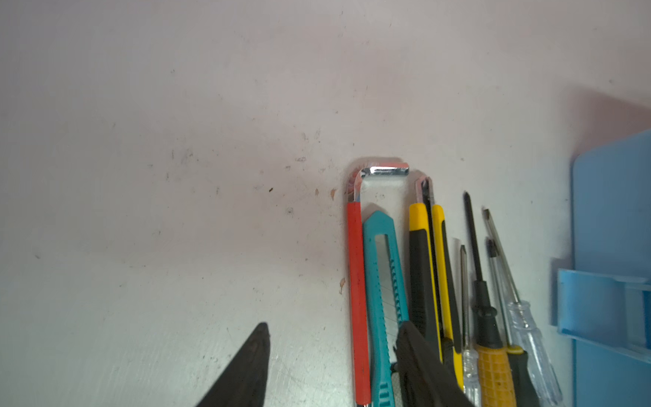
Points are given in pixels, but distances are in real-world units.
line length point (509, 249) to point (110, 212): 12.0 in
point-to-point distance point (266, 362)–point (211, 367): 3.9 in
d(point (593, 61), point (276, 356)): 15.5 in
further back: point (266, 362) or point (509, 249): Point (509, 249)
more remote of point (593, 61) and point (110, 212): Point (593, 61)
distance camera to point (211, 367): 6.6 in
depth at point (276, 356): 6.9 in
